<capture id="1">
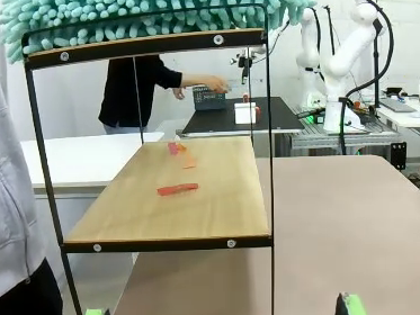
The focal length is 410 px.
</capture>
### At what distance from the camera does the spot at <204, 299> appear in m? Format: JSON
{"answer_m": 0.53}

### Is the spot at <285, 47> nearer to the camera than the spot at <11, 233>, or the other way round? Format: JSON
{"answer": "spot at <11, 233>"}

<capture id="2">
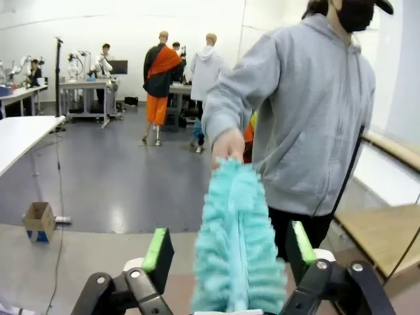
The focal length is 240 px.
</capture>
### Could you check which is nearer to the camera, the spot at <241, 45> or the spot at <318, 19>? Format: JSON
{"answer": "spot at <318, 19>"}

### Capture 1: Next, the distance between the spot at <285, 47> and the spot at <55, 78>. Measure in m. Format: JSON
{"answer_m": 1.88}

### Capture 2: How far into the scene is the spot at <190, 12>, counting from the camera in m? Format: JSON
{"answer_m": 4.84}

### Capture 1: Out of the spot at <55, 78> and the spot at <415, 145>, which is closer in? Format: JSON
{"answer": "spot at <55, 78>"}

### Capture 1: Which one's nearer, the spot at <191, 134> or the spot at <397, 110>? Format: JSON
{"answer": "spot at <191, 134>"}

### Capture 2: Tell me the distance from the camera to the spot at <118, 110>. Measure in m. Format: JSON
{"answer_m": 4.76}

